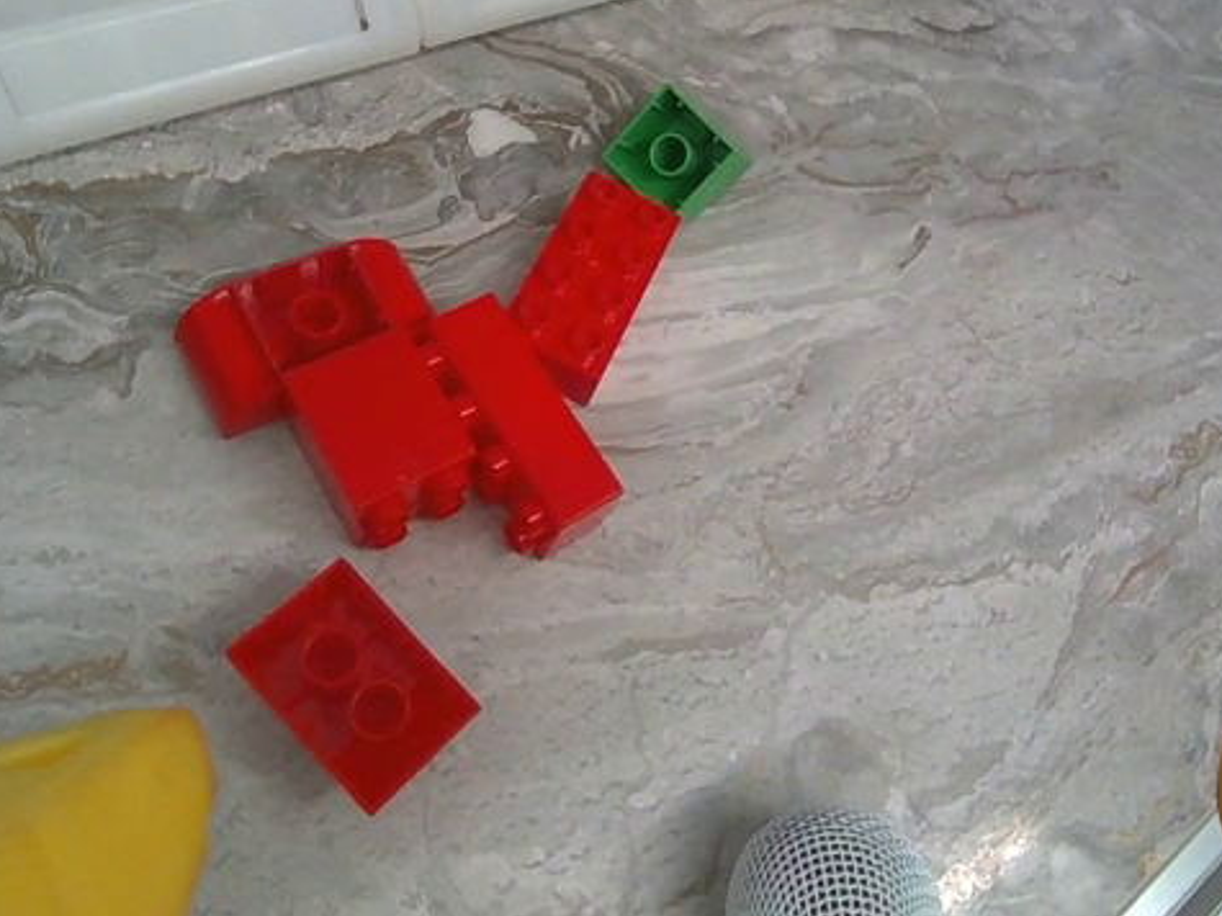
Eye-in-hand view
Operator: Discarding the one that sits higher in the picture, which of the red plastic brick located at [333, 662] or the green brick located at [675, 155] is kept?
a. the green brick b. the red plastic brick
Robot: b. the red plastic brick
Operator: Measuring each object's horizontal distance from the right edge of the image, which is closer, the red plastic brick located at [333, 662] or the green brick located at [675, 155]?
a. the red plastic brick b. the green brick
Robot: b. the green brick
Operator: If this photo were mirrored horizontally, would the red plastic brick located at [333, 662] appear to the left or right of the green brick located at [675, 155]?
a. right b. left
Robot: a. right
